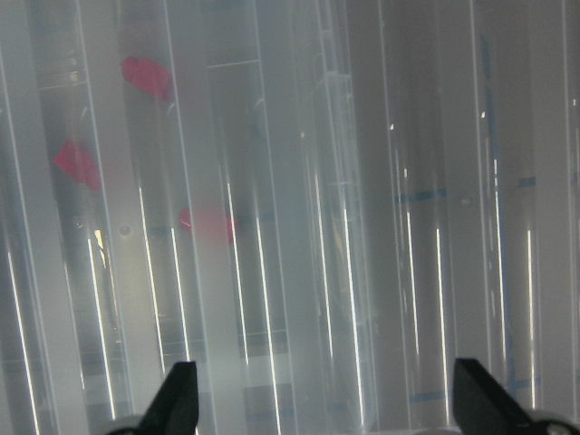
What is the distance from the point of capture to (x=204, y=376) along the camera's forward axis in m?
0.311

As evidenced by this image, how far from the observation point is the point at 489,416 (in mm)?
118

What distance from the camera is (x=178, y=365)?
0.483 feet

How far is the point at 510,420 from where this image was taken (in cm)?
11.0

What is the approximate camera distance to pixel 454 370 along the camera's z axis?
0.149 meters

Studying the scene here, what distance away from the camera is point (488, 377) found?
12.6 centimetres

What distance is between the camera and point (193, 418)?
14.0 centimetres

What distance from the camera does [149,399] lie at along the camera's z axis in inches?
12.33
